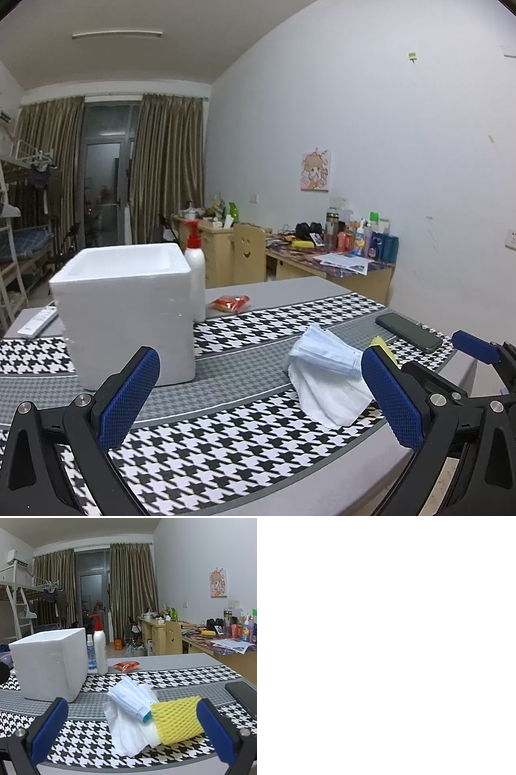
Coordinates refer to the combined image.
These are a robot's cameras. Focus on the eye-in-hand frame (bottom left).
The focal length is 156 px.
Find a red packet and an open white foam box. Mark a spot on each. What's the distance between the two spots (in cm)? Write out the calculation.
Red packet: pixel (126, 666), depth ≈ 53.2 cm
Open white foam box: pixel (50, 664), depth ≈ 32.1 cm
Gap in the image plane ≈ 16.9 cm
Depth gap = 53.2 − 32.1 = 21.1 cm
Distance = √(gap in the image plane² + depth gap²) = √(16.9² + 21.1²) = 27.0 cm
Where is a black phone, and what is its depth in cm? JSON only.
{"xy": [250, 700], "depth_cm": 28.6}
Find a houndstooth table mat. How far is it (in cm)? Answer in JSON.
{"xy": [86, 738], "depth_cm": 24.4}
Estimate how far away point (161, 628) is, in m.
1.944
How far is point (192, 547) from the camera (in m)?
1.690
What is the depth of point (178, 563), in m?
2.217
